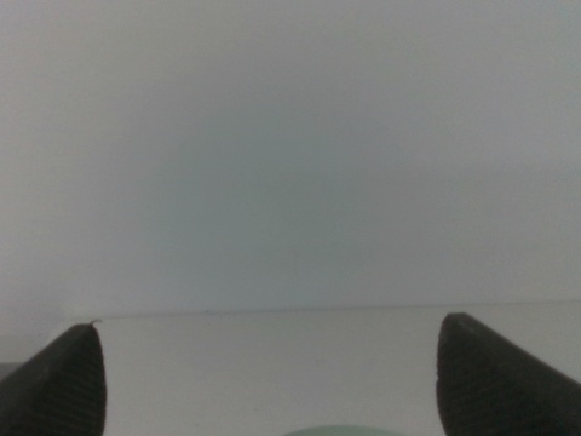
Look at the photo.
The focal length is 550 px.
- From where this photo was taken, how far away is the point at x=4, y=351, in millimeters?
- Somewhere near 650 mm.
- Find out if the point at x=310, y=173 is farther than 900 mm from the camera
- No
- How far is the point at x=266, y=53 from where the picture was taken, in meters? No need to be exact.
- 0.58 m.
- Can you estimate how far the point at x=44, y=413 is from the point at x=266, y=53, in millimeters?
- About 530 mm.
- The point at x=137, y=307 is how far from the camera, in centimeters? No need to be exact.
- Around 65 cm.
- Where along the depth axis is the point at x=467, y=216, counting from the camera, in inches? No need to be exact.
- Around 25 in.
